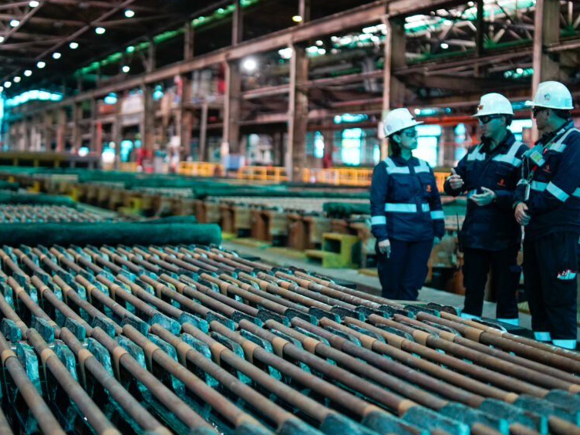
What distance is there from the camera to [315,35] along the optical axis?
2091 cm

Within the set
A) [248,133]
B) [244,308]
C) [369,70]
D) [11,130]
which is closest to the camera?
[244,308]

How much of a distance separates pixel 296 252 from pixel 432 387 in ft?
23.5

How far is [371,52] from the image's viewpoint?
25.8 meters

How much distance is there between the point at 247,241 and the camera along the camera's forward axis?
9.91 meters

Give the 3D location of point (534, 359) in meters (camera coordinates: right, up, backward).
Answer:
(0.79, -0.46, -2.36)

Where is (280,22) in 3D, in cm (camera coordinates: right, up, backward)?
(-39, 785, -2891)

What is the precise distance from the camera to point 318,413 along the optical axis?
1691 mm

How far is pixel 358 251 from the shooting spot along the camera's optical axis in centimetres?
818

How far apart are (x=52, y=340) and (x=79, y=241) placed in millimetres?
2705

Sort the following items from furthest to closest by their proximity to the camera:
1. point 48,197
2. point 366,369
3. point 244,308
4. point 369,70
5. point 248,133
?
point 248,133 → point 369,70 → point 48,197 → point 244,308 → point 366,369

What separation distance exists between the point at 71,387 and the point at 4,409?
37 centimetres

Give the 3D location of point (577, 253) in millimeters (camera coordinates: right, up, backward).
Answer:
(1582, -197, -3993)

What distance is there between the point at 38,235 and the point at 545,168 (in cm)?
325

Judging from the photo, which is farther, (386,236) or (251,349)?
(386,236)

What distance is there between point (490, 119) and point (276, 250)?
5020mm

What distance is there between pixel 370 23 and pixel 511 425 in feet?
59.4

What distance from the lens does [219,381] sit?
2007 mm

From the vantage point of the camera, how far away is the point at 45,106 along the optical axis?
1972 inches

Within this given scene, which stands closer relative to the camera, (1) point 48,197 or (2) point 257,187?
(1) point 48,197

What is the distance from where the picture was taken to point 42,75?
4618cm

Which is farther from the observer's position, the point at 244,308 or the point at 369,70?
the point at 369,70

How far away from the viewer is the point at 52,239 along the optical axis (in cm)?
487
